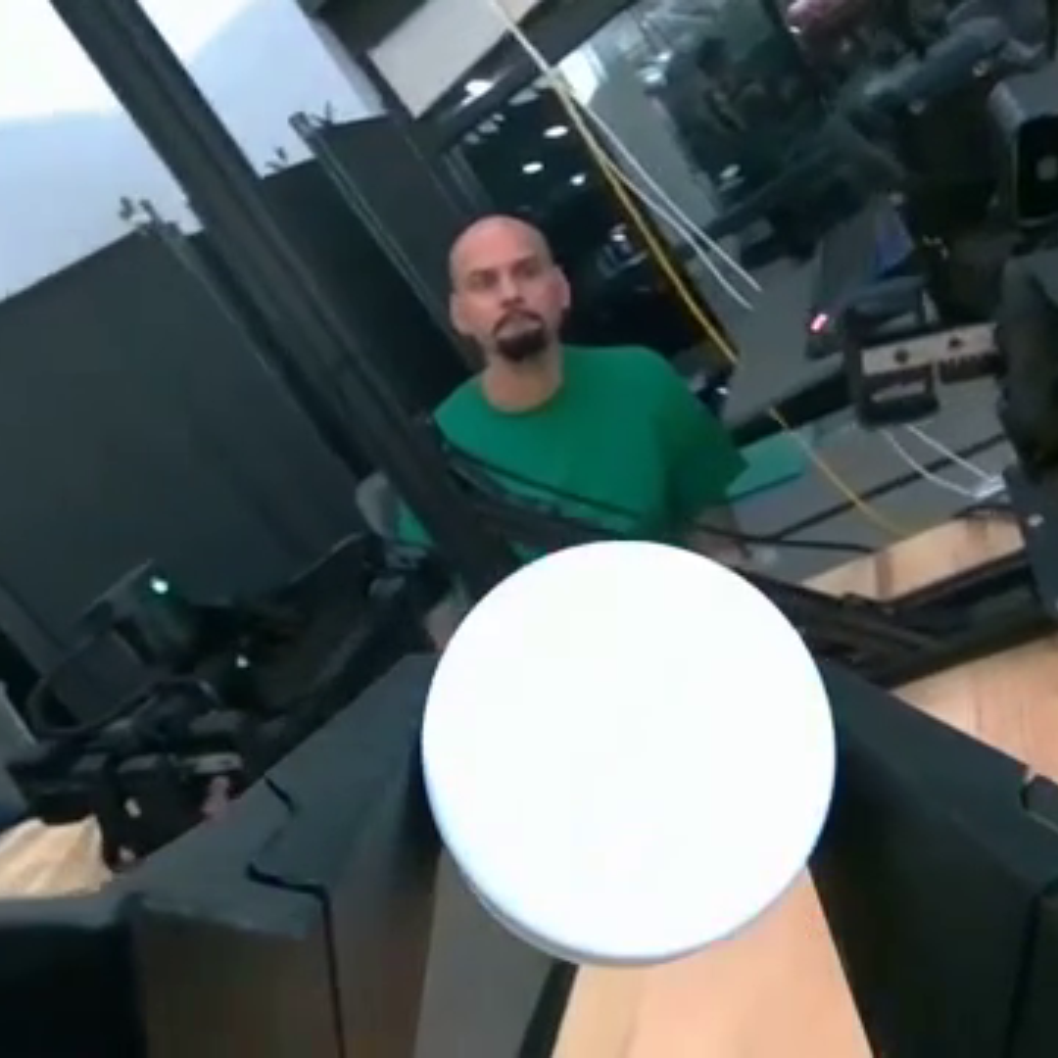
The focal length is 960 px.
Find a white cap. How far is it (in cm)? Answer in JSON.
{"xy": [630, 736], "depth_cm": 8.1}
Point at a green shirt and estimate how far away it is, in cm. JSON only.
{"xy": [618, 456], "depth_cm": 141.4}
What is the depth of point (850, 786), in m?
0.086
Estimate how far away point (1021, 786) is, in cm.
7.3
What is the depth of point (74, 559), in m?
2.202
